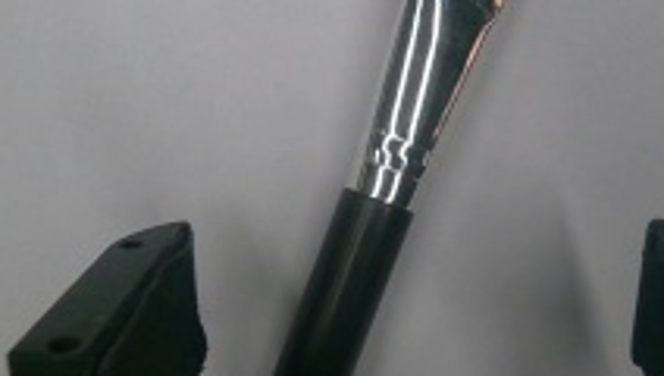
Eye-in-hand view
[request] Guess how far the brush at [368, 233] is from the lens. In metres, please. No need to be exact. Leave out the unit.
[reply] 0.10
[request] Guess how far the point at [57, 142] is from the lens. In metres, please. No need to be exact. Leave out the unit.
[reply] 0.11
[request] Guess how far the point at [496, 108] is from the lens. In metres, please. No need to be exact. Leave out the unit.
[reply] 0.11
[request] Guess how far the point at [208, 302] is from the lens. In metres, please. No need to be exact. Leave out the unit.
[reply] 0.11
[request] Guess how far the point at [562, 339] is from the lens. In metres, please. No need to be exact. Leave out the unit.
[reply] 0.11
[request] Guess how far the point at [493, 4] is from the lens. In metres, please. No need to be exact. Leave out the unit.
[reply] 0.11
